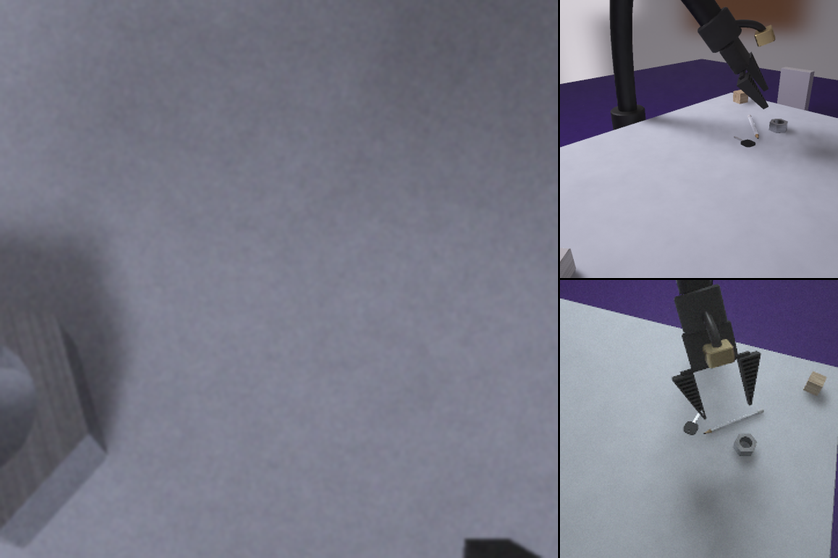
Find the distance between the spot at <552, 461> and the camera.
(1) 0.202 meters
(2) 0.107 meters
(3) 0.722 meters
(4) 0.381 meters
1

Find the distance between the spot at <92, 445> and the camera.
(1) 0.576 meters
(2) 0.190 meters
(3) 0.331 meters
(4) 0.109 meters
2

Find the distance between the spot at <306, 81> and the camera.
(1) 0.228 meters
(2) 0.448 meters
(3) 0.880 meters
1

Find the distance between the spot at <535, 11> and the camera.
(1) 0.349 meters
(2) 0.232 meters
2

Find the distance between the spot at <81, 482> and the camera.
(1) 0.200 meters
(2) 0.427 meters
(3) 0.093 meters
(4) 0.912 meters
1

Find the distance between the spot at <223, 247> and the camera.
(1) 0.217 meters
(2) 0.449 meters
1

